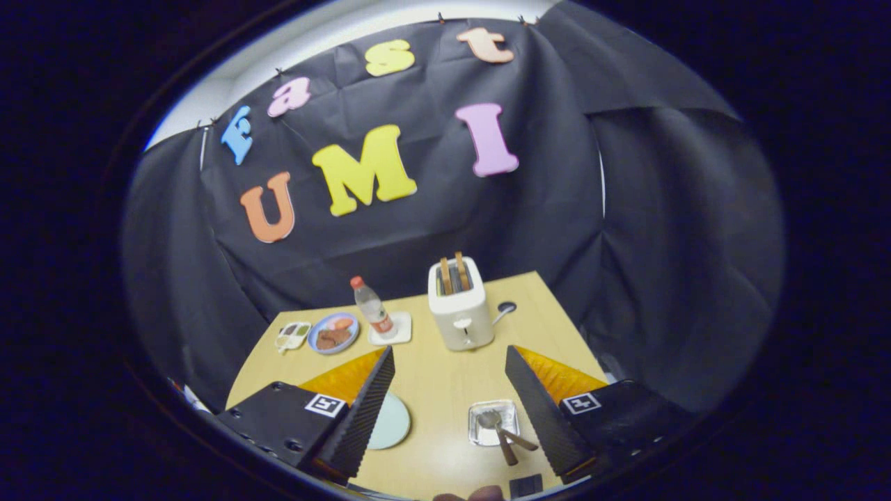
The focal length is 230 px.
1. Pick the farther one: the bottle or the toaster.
The bottle
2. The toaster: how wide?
11.6 cm
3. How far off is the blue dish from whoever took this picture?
69.6 cm
